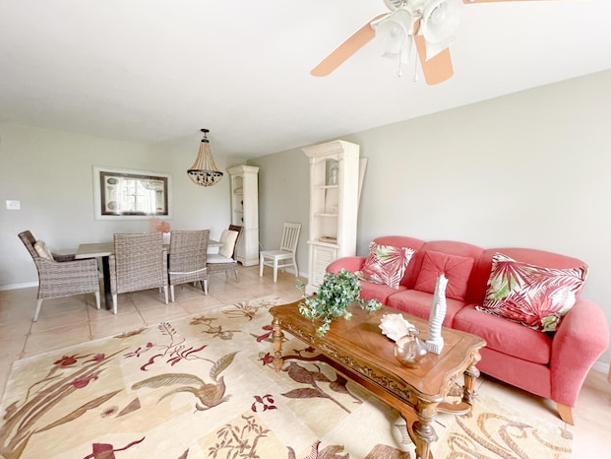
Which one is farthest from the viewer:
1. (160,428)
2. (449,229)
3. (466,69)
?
(449,229)

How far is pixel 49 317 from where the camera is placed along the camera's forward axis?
110 inches

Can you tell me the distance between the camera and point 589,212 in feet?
6.56

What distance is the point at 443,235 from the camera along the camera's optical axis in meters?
2.81

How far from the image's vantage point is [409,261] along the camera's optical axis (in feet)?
9.00

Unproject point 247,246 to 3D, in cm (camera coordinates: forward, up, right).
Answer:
(533, -37, -122)

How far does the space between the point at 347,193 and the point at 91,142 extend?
4.23 metres

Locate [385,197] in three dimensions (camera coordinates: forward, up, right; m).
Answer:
(3.32, 0.42, 1.05)

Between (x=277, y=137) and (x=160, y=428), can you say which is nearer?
(x=160, y=428)

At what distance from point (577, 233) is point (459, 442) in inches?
74.9

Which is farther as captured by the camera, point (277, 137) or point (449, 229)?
point (277, 137)

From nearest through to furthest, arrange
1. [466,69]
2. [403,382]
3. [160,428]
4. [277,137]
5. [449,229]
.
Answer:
[403,382] < [160,428] < [466,69] < [449,229] < [277,137]

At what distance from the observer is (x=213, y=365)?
2009 mm

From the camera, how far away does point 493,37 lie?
1586 millimetres

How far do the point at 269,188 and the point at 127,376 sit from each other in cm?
399

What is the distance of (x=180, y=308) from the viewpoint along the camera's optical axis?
312 centimetres

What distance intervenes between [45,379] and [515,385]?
331cm

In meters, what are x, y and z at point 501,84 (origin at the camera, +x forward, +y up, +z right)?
(2.16, 1.24, 1.68)

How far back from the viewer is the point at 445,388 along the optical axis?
1.15 meters

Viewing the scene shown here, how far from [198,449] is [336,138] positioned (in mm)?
3781

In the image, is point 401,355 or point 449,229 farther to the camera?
point 449,229

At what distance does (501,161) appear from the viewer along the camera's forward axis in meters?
2.40

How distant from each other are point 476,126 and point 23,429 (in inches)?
162
